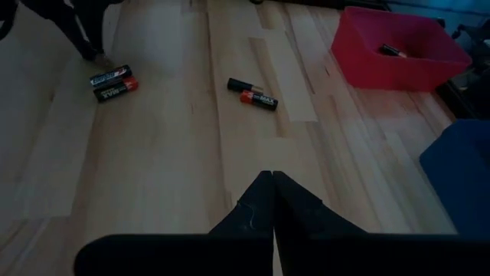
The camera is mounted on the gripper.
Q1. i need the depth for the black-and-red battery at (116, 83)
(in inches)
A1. 11.3 in.

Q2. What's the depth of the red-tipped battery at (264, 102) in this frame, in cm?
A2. 31.9 cm.

